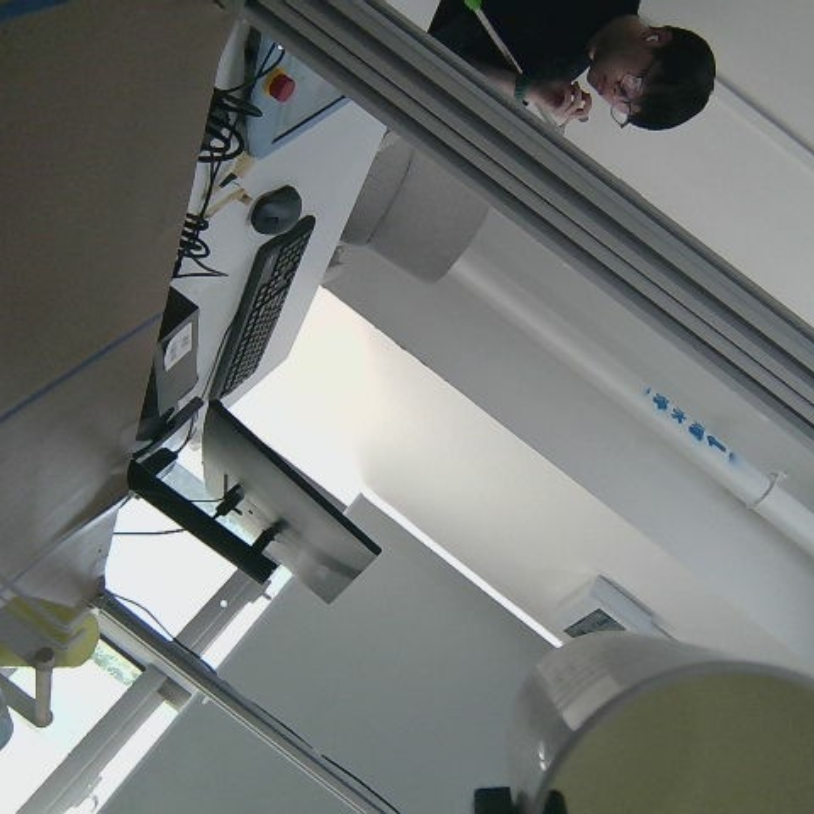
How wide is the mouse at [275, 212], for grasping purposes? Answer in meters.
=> About 0.061 meters.
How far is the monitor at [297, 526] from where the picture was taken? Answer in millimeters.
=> About 1201 millimeters.
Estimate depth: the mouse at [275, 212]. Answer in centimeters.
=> About 113.9 centimeters.
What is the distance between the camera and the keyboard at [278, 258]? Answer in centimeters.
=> About 130.1 centimeters.
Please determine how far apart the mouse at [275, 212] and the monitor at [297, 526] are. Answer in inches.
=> About 18.4 inches.
